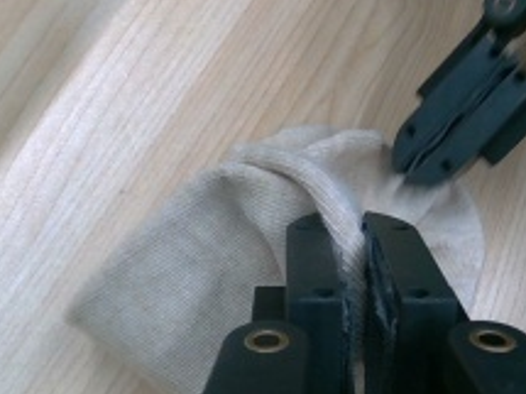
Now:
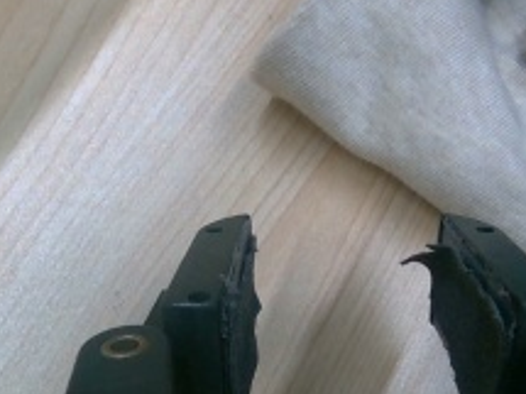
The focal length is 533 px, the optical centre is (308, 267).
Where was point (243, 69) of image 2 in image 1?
[95, 246]
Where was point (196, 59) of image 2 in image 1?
[49, 239]
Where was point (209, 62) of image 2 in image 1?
[61, 241]
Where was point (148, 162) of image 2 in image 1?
[0, 349]
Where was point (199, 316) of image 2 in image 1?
on the gripper
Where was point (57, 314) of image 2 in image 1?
out of view
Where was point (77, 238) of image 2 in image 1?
out of view
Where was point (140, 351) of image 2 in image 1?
on the gripper
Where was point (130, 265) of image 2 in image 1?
out of view
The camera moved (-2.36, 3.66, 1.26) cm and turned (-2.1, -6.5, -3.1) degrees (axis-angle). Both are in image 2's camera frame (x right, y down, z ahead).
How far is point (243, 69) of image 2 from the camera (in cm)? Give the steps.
Match in image 1: (95, 246)
Lens distortion: small
Without the rotation = (95, 246) rotated by (2.1, 6.5, 3.1) degrees = (164, 218)
Disparity in y = 218 - 69 = 149 px
Pixels from centre = 218 - 267 = -49 px
Depth = (focal length × move down - pixels from centre × move ahead) / disparity = (533 × 3.66 - (-49) × 1.26) / 149 = (1950.78 - (-61.74)) / 149 = 2012.52 / 149 = 13.5 cm
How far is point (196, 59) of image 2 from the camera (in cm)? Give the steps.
Match in image 1: (49, 239)
Lens distortion: small
Without the rotation = (49, 239) rotated by (2.1, 6.5, 3.1) degrees = (122, 209)
Disparity in y = 209 - 59 = 150 px
Pixels from centre = 209 - 267 = -58 px
Depth = (focal length × move down - pixels from centre × move ahead) / disparity = (533 × 3.66 - (-58) × 1.26) / 150 = (1950.78 - (-73.08)) / 150 = 2023.86 / 150 = 13.5 cm
